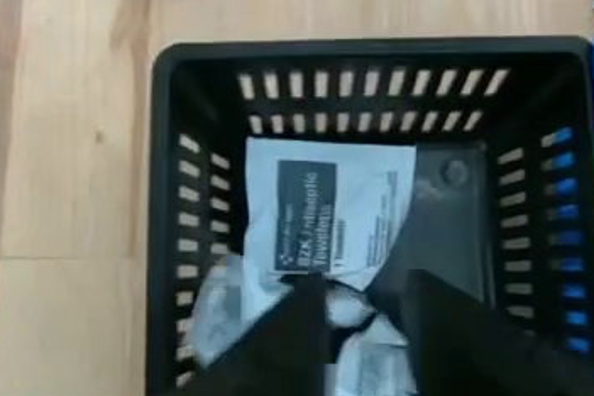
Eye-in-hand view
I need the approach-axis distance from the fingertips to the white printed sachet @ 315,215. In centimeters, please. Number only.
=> 6.5
